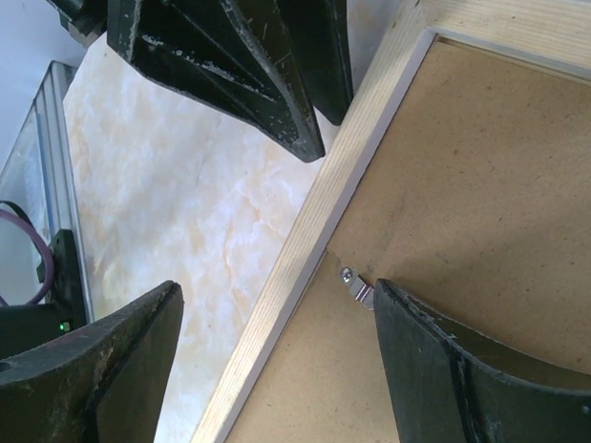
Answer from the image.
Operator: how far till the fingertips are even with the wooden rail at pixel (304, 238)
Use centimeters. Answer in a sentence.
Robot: The along-axis distance from the fingertips to the wooden rail at pixel (304, 238) works out to 2.9 cm.
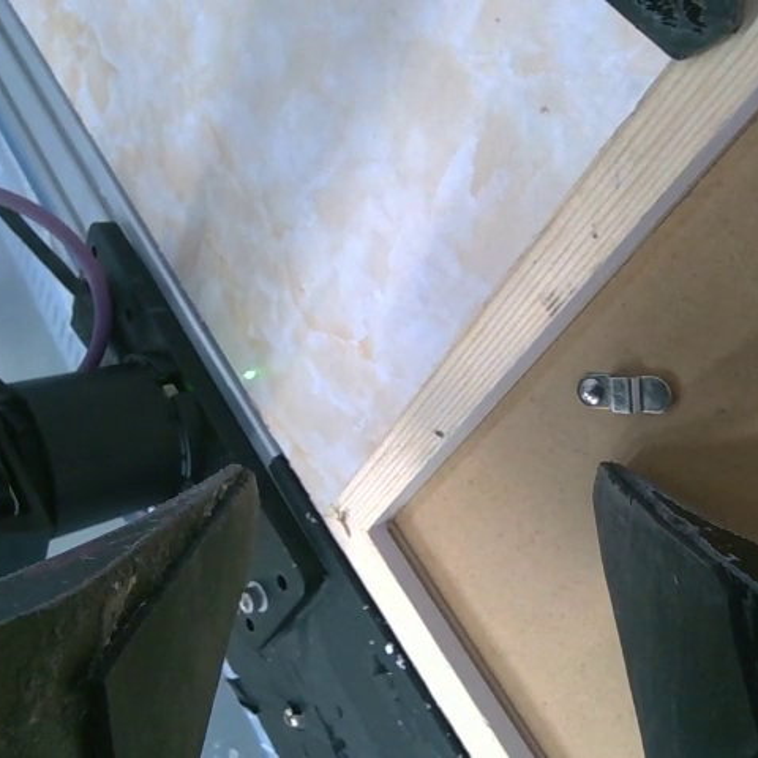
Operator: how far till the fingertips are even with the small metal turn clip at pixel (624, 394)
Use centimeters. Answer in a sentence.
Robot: The along-axis distance from the fingertips to the small metal turn clip at pixel (624, 394) works out to 0.9 cm.
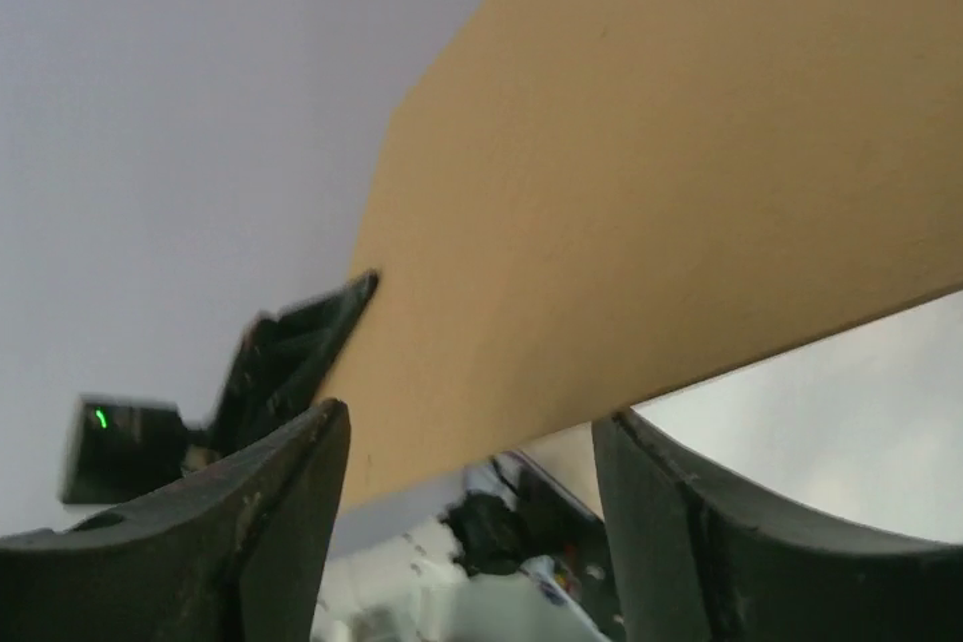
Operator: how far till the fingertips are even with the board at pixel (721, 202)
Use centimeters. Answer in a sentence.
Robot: The along-axis distance from the fingertips to the board at pixel (721, 202) works out to 2.4 cm.
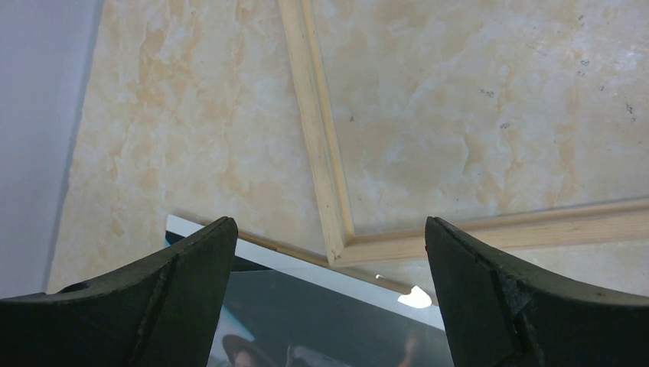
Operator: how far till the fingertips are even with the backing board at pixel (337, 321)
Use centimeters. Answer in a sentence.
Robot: The along-axis distance from the fingertips to the backing board at pixel (337, 321) works out to 0.8 cm.
